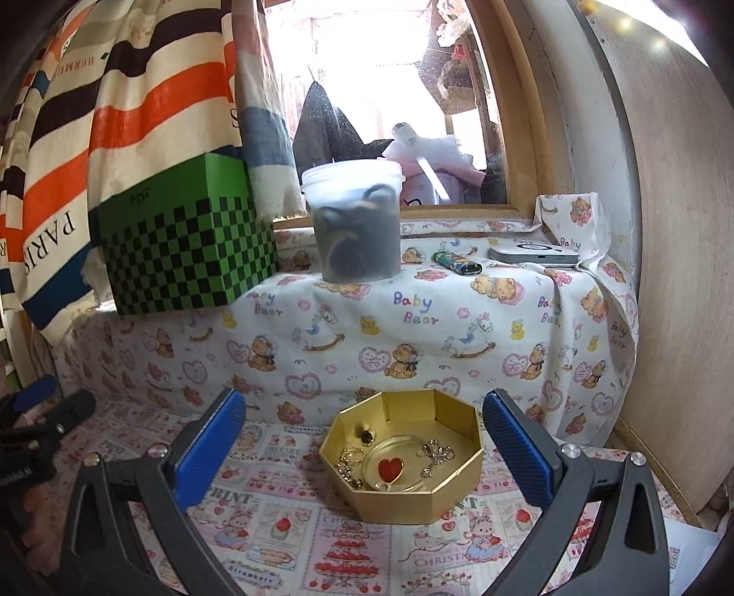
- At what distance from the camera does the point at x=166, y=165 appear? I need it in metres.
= 0.276
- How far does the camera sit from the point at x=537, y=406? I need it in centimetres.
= 25.0
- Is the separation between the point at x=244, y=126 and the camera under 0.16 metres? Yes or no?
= No.
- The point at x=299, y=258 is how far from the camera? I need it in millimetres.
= 333
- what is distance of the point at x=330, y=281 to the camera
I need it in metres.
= 0.254
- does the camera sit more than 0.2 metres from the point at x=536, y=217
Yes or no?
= Yes.
